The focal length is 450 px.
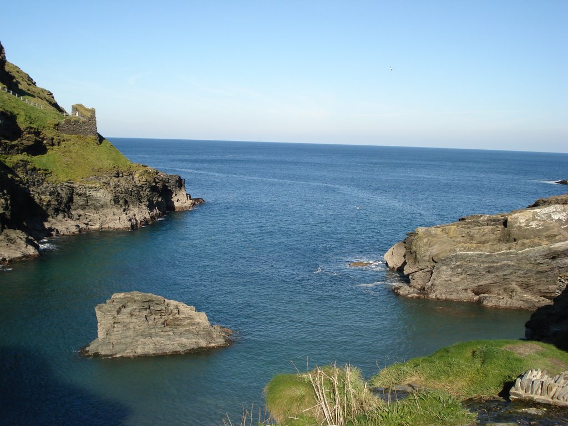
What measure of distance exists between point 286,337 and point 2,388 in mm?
26091

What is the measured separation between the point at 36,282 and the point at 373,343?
45132 millimetres

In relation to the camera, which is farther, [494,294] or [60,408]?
[494,294]

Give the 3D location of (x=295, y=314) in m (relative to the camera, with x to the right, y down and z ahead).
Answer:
(1.36, 12.14, 54.03)

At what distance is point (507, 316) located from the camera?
178 feet

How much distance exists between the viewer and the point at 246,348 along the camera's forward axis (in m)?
45.9

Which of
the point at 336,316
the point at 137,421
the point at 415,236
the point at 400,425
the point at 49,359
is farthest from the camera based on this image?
the point at 415,236

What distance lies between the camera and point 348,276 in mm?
67688

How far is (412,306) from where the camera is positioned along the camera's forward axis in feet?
190

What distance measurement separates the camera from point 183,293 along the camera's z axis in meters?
58.8

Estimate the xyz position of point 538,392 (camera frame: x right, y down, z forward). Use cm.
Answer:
(1231, 869, 2192)

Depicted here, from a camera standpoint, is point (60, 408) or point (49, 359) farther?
point (49, 359)

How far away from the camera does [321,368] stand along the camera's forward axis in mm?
25094

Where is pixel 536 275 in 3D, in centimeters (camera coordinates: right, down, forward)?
(3142, 783, 5631)

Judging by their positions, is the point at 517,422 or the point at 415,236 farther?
the point at 415,236

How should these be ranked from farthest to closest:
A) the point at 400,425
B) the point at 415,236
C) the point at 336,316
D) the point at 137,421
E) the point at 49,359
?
1. the point at 415,236
2. the point at 336,316
3. the point at 49,359
4. the point at 137,421
5. the point at 400,425

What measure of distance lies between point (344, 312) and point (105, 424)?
30045 millimetres

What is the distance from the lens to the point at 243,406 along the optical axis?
36.2 metres

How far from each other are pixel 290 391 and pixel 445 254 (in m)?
42.6

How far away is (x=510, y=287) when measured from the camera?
189 feet

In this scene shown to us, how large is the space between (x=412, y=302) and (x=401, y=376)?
32.7 metres

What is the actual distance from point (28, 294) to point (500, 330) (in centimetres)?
5668

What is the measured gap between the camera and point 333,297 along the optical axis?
59.9 m
